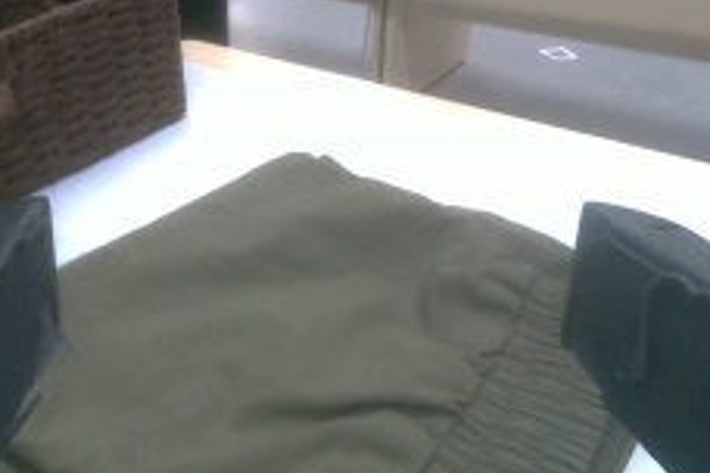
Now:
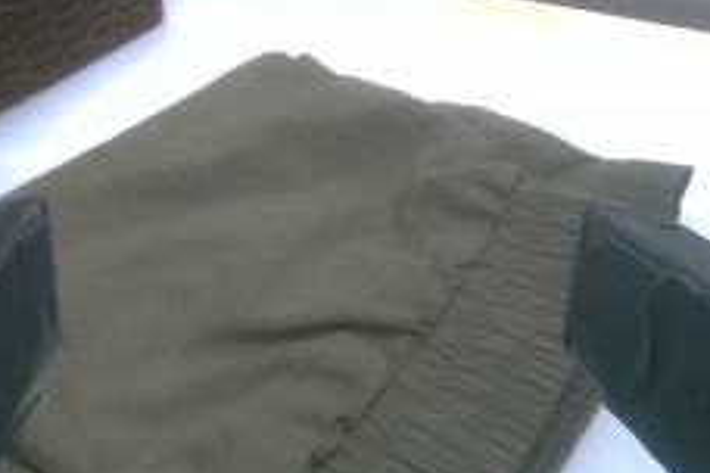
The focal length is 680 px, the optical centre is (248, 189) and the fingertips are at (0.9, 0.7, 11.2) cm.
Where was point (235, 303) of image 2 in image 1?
[280, 381]
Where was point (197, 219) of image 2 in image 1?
[237, 302]
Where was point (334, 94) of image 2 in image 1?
[359, 194]
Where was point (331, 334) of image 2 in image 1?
[375, 412]
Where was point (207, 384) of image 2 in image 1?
[262, 454]
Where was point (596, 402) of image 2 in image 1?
out of view
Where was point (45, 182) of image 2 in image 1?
[90, 259]
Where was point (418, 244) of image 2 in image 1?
[445, 333]
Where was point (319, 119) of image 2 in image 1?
[346, 216]
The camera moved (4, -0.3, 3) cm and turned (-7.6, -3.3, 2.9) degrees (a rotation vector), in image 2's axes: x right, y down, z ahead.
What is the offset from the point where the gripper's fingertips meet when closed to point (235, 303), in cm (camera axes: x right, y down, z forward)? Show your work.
Match in image 1: (280, 381)
Lens distortion: small
With the camera's turn undone = (280, 381) rotated by (7.6, 3.3, -2.9) degrees = (325, 284)
Disparity in x = 325 - 235 = 90 px
Pixels from centre = 325 - 248 = 77 px
Depth = (focal length * move right - pixels from centre * move ahead) / disparity = (680 * 4 - 77 * 3) / 90 = (2720 - 231) / 90 = 2489 / 90 = 27.7 cm
Right of the camera = (x - centre x) * depth / focal length = (235 - 248) * 27.7 / 680 = -0.5 cm
Down from the camera = (y - centre y) * depth / focal length = (303 - 189) * 27.7 / 680 = 4.6 cm
From the fingertips = (right, down, depth) - fingertips = (-0.5, 4.6, 27.7) - (0.9, 0.7, 11.2) = (-1.4, 3.9, 16.5) cm
If I closed now, would that point be between the fingertips? no
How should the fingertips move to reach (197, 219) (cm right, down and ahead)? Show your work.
Match in image 1: (237, 302)
Lens distortion: small
With the camera's turn undone = (237, 302) rotated by (7.6, 3.3, -2.9) degrees = (280, 210)
Disparity in x = 280 - 197 = 83 px
Pixels from centre = 280 - 248 = 32 px
Depth = (focal length * move right - pixels from centre * move ahead) / disparity = (680 * 4 - 32 * 3) / 83 = (2720 - 96) / 83 = 2624 / 83 = 31.6 cm
Right of the camera = (x - centre x) * depth / focal length = (197 - 248) * 31.6 / 680 = -2.4 cm
Down from the camera = (y - centre y) * depth / focal length = (219 - 189) * 31.6 / 680 = 1.4 cm
From the fingertips = (right, down, depth) - fingertips = (-2.4, 1.4, 31.6) - (0.9, 0.7, 11.2) = (-3.3, 0.7, 20.4) cm
If I closed now, would that point be between the fingertips? no
